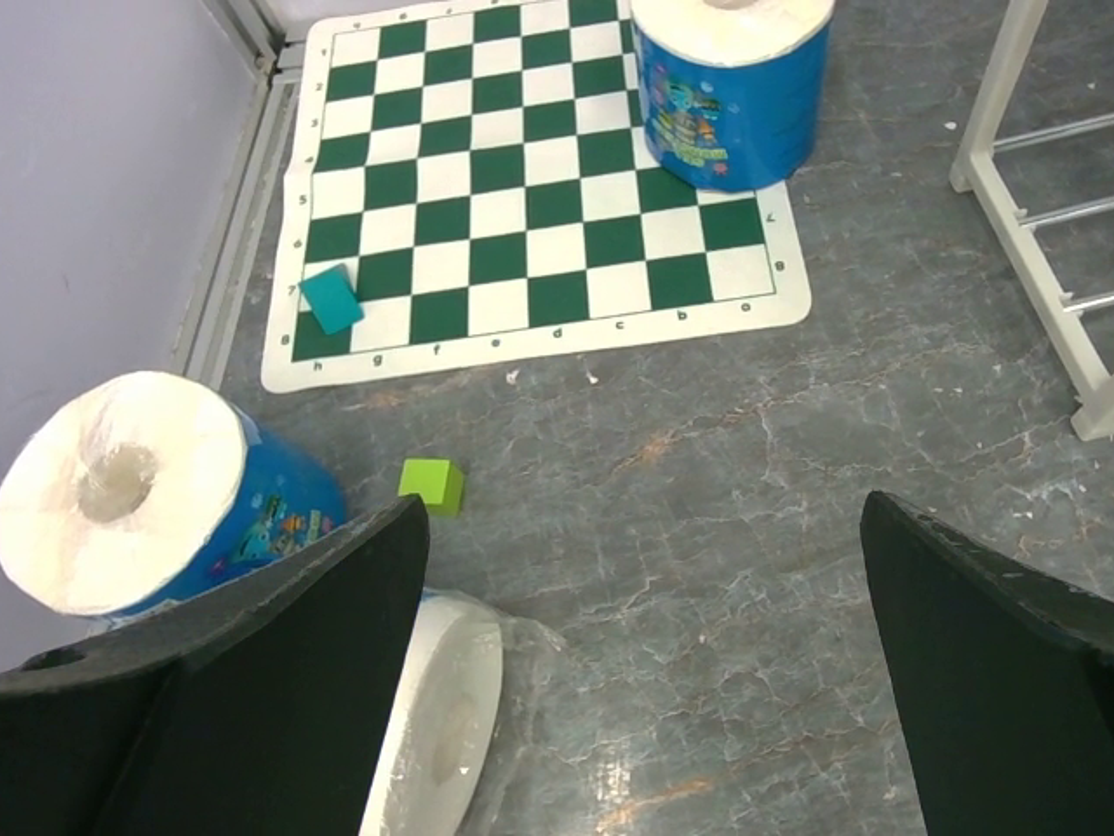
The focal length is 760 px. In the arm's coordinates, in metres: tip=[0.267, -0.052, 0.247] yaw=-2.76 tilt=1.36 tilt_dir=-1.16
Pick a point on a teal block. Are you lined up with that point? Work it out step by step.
Teal block: pixel (329, 300)
Spot straight below the gripper: (700, 685)
Gap right in the image ~ -0.218 m
Gap up in the image ~ 0.223 m
Image right, in the arm's axes = (cos(yaw), sin(yaw)) = (cos(-2.76), sin(-2.76)) = (-0.928, -0.372)
Image up, in the arm's axes = (-sin(yaw), cos(yaw)) = (0.372, -0.928)
Move = gap right * image right + gap up * image up = -0.218 * (-0.928, -0.372) + 0.223 * (0.372, -0.928) = (0.285, -0.126) m
New position = tip + move = (0.267, -0.052) + (0.285, -0.126) = (0.552, -0.178) m
Length of the move = sqrt(0.285**2 + (-0.126)**2) = 0.312 m
Lined up (within 0.02 m)? 0.312 >= 0.02, so no
